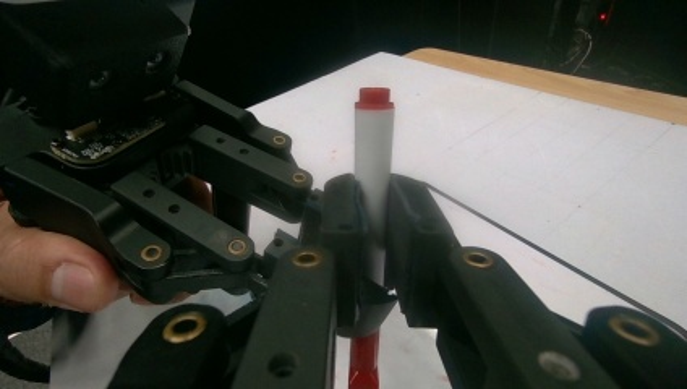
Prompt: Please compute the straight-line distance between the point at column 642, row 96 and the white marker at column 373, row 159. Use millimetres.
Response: 446 mm

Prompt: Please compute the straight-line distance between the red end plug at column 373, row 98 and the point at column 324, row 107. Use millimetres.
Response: 373 mm

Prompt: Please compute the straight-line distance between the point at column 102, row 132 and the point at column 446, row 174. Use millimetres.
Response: 250 mm

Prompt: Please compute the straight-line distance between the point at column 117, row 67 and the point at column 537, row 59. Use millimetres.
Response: 1697 mm

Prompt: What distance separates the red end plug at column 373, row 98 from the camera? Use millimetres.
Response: 85 mm

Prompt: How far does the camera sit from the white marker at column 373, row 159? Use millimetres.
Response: 87 mm

